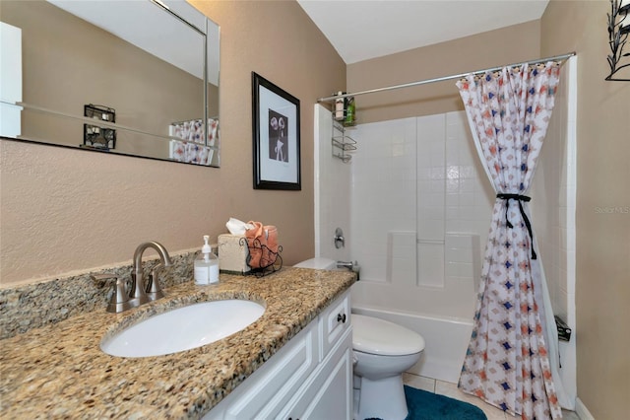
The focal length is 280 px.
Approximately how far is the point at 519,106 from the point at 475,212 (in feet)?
2.89

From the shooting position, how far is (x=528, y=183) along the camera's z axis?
1.54m

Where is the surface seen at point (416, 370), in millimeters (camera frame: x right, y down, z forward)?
(666, 1045, 1856)

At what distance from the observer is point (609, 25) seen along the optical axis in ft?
3.28

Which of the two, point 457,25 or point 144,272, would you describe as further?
point 457,25

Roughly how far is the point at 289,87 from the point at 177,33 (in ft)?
2.50

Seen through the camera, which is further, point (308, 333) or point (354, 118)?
point (354, 118)

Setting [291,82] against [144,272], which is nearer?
[144,272]

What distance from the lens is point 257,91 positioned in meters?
1.35

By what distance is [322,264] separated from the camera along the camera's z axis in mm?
1588

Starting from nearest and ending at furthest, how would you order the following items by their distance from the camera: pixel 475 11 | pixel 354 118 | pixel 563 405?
pixel 563 405
pixel 475 11
pixel 354 118

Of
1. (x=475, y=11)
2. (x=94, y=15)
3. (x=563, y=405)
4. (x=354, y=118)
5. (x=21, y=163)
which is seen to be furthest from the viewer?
(x=354, y=118)

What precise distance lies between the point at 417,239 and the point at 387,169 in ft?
2.15

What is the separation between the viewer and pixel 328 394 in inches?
34.2

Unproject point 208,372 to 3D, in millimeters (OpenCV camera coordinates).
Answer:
(-171, 259, 454)

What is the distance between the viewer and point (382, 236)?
8.29 ft

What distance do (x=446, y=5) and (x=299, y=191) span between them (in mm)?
1514

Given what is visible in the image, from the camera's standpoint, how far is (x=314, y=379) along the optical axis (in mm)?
782

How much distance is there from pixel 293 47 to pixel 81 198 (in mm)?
1443

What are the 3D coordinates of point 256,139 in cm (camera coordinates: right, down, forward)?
(-28, -33, 135)

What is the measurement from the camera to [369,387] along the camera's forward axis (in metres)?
1.50

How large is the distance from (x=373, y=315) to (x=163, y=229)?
1517mm

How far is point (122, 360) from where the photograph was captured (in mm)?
494
